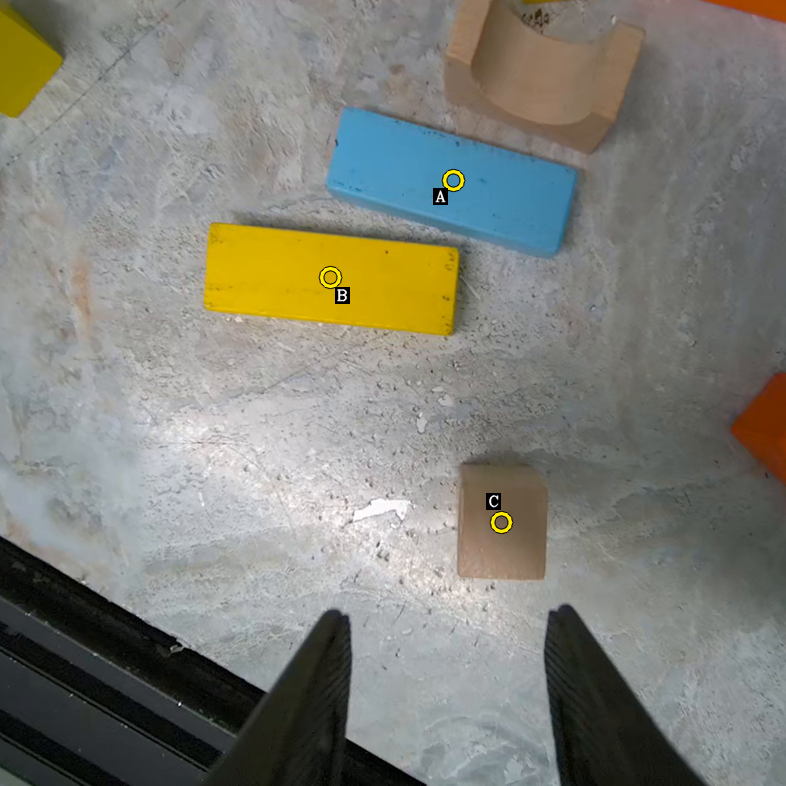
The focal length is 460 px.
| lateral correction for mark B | left |
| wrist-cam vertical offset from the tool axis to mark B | 4.0 cm up |
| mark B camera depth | 16.9 cm |
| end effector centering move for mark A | 0.6 cm right, then 7.0 cm up |
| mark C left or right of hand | right |
